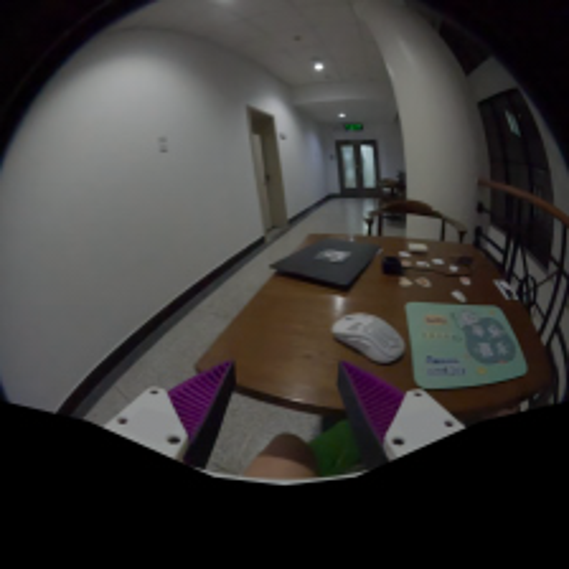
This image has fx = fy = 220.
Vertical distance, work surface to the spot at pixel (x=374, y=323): 4 centimetres
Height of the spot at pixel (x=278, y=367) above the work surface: 0 centimetres
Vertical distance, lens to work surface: 26 centimetres
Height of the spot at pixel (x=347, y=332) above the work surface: 3 centimetres
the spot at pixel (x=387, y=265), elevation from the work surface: 2 centimetres
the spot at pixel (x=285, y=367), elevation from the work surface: 0 centimetres
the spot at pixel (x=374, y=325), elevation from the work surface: 4 centimetres
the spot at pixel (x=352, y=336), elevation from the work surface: 3 centimetres
